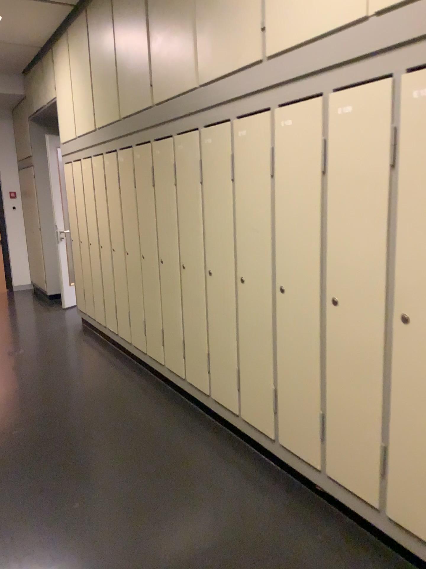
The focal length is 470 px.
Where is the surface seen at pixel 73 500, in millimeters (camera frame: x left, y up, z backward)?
(652, -1040, -2203)

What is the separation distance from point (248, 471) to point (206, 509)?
35 cm

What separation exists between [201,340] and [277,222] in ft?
3.42

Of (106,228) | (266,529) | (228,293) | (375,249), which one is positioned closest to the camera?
(375,249)

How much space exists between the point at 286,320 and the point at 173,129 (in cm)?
146

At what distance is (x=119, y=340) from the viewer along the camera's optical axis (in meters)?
4.27

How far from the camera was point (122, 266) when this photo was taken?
395cm

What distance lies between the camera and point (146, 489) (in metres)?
2.26

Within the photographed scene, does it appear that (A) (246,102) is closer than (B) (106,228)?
Yes

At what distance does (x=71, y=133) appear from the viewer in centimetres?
472

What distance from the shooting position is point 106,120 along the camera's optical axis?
3787mm

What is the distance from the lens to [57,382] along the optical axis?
3633 mm

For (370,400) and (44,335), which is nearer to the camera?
(370,400)

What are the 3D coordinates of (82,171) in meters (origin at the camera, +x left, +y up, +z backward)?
(1.30, 1.07, -4.68)

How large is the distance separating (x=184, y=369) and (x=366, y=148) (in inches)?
78.2

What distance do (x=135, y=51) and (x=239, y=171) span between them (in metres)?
1.48

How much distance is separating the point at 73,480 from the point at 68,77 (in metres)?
3.72

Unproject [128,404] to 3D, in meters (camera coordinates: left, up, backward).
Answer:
(0.57, -0.86, -3.19)

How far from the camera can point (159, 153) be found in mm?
3107

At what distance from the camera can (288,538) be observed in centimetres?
192

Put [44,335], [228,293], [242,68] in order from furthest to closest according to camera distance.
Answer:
[44,335], [228,293], [242,68]

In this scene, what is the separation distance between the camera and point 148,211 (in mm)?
3342

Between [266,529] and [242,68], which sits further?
[242,68]
